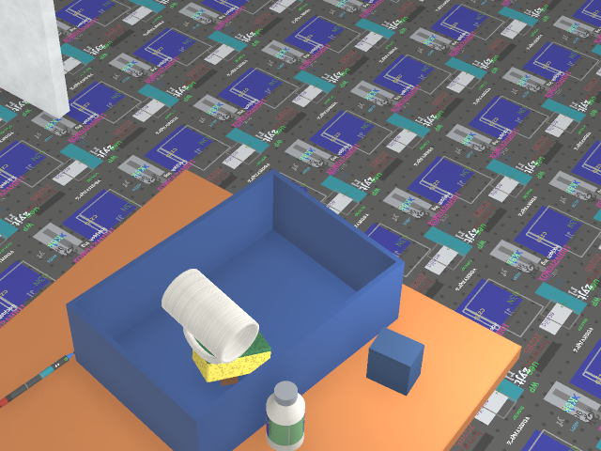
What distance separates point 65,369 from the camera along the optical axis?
1684 mm

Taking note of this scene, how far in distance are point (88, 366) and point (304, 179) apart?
134.7cm

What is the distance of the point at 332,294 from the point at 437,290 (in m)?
0.957

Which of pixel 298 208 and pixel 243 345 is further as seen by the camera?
pixel 298 208

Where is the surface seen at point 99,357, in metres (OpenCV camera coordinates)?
(-0.267, 0.175, 1.621)

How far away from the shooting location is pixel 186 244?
67.97 inches

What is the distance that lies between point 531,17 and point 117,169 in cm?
126.8

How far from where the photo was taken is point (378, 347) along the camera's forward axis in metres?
1.639

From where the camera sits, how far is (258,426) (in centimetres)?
161.5

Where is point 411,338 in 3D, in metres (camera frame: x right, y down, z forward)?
(0.158, 0.161, 1.734)

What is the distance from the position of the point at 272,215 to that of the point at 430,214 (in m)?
1.076

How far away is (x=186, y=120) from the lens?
309.2 cm

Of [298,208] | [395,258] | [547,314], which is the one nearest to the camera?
[395,258]

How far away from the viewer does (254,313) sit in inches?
69.20

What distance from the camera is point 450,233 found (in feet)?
9.289

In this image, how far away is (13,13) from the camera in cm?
292.2

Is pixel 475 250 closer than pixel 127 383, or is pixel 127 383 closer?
pixel 127 383

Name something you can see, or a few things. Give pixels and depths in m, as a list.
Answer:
- pen (35, 380): 1.661 m
- mug (209, 318): 1.529 m
